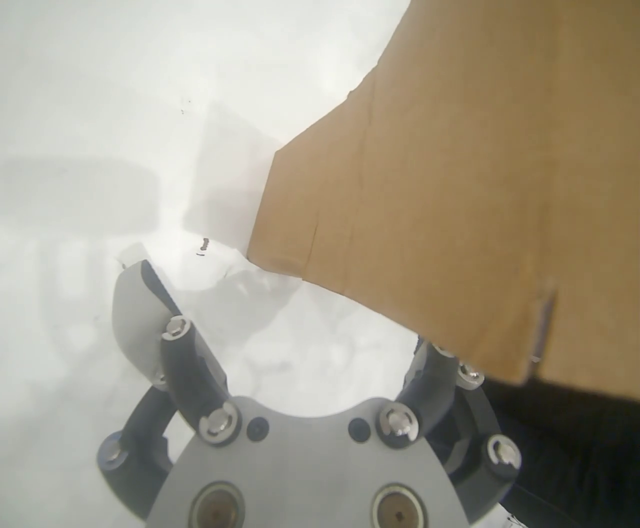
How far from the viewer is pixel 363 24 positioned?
0.630 feet

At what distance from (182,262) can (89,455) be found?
0.419ft

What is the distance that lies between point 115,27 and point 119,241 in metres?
0.115

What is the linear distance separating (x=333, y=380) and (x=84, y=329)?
19.2 centimetres

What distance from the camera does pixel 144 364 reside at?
73mm

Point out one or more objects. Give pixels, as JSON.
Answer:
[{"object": "carton", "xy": [450, 200]}]

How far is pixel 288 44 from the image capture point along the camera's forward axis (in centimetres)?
16.2

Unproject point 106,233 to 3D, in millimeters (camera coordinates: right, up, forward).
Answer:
(-110, 17, 124)

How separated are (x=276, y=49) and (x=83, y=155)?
13.8cm

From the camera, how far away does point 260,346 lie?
180mm

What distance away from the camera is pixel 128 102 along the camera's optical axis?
121 mm

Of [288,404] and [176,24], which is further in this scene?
[288,404]

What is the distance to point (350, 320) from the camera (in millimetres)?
227

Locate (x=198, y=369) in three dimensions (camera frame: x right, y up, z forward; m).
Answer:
(-0.033, -0.031, 0.069)

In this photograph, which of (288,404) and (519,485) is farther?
(519,485)

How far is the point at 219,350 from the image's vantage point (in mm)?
164

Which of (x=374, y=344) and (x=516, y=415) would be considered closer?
(x=374, y=344)

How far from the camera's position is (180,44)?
12.9cm
